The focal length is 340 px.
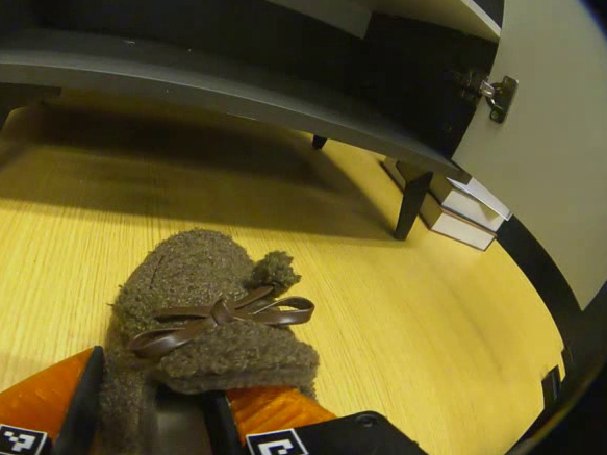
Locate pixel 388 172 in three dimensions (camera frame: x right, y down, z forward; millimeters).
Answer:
(188, -124, 687)

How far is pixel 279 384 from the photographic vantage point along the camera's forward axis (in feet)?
0.361

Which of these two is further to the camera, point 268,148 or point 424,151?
point 268,148

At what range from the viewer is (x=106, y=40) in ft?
0.807

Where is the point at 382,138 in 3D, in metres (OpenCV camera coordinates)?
(0.074, -0.082, 0.277)

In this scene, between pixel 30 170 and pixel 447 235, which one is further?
pixel 447 235

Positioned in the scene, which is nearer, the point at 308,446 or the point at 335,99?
the point at 308,446

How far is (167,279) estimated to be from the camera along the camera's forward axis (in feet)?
0.465

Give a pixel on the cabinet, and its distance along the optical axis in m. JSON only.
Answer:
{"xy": [220, 96], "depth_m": 0.199}

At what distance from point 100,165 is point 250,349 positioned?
9.94 inches

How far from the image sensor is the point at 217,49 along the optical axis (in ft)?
1.286

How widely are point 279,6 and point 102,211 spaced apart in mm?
412

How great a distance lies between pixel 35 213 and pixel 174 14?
35.0cm

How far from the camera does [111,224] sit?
8.32 inches

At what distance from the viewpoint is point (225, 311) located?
12.1cm

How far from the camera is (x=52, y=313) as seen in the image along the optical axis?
0.444 ft

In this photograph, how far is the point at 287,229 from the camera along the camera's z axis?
319 millimetres

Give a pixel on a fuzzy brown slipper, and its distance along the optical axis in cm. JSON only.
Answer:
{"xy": [201, 320], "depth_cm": 11.8}

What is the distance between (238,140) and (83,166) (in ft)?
0.824
